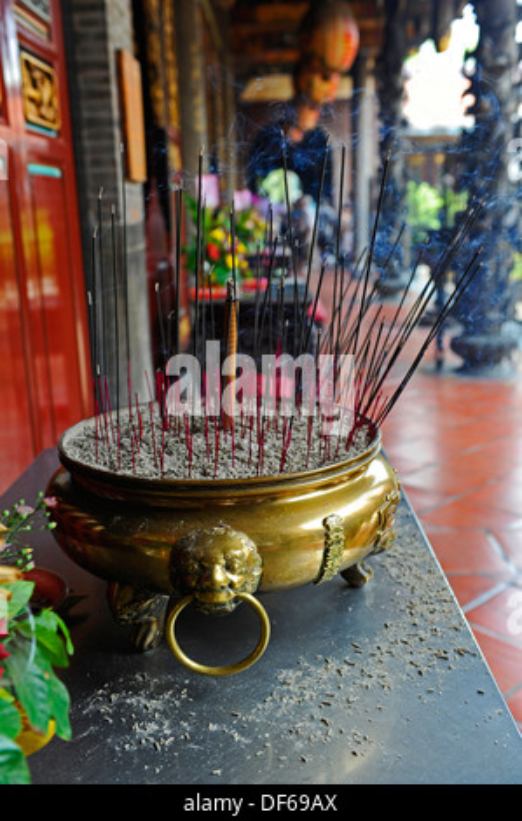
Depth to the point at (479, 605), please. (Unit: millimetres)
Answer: 2002
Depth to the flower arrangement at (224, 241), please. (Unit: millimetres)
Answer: 3545
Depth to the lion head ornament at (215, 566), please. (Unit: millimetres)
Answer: 1133
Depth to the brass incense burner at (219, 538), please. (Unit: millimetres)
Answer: 1153
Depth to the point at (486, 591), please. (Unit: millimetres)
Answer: 2067
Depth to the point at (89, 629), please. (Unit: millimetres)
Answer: 1318
